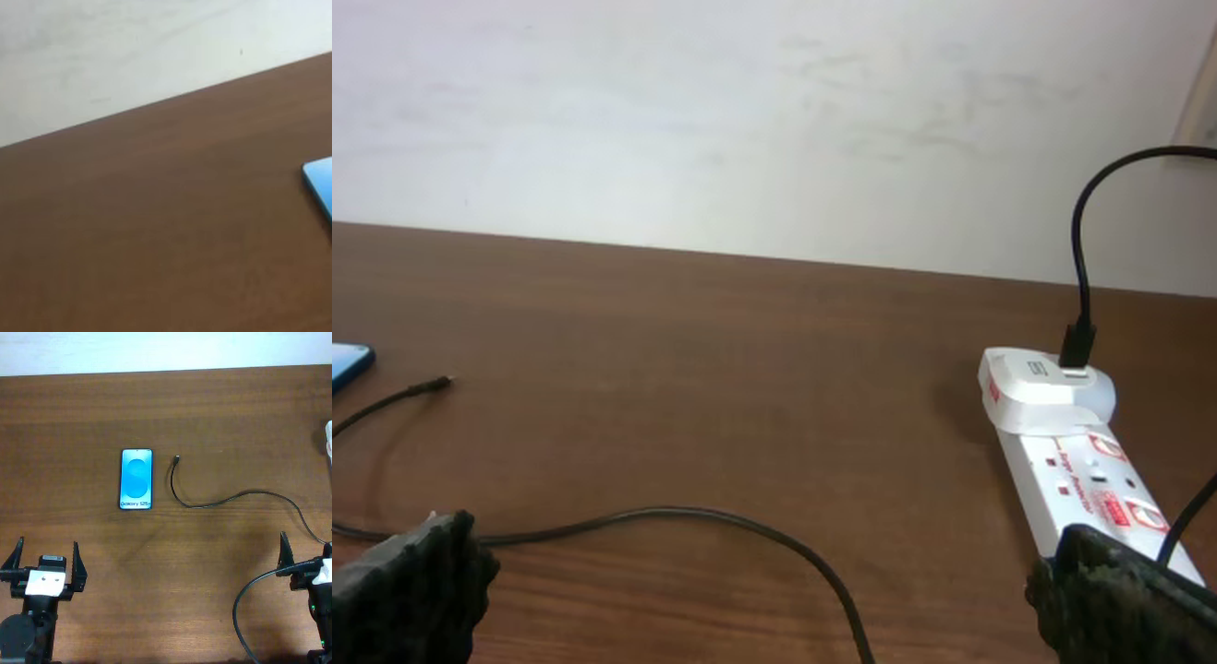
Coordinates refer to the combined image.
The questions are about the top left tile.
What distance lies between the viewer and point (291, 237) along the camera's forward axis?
0.353m

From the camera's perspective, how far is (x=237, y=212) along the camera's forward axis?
394mm

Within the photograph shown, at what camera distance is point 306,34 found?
608 millimetres

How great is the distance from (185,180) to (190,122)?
0.389 feet

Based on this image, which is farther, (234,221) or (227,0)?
(227,0)

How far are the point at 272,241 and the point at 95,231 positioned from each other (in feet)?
0.513

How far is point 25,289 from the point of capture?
1.243ft

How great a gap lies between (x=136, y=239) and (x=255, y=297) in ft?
0.391

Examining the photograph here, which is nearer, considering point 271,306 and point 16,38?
point 271,306

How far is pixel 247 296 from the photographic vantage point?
12.48 inches

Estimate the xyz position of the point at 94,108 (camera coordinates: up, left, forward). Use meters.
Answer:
(0.076, 0.096, 0.629)

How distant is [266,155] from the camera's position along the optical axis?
45.3 cm

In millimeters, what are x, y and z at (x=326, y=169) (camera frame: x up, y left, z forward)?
(-3, -132, 402)

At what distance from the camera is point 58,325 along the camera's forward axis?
33.6 cm

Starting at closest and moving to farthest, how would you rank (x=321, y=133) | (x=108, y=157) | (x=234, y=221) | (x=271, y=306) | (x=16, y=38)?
(x=271, y=306) → (x=234, y=221) → (x=321, y=133) → (x=108, y=157) → (x=16, y=38)

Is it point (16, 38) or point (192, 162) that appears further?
point (16, 38)

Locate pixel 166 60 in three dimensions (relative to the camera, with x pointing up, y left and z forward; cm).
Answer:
(13.4, 0.1, 60.7)

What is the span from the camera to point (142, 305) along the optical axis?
1.089 ft

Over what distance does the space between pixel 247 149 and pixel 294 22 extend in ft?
0.724

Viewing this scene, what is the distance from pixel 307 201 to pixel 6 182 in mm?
342

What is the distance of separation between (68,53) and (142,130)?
0.138 metres

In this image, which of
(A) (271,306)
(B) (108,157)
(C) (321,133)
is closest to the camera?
(A) (271,306)

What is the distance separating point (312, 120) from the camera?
0.486 metres
